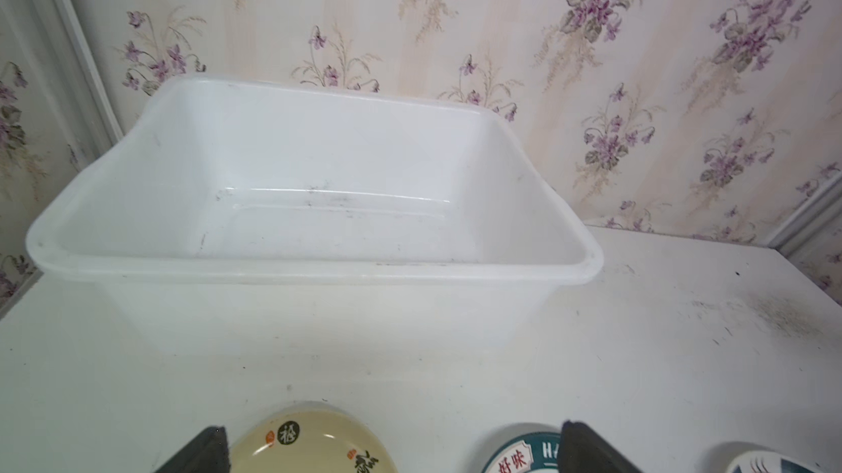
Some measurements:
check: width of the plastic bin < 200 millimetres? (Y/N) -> N
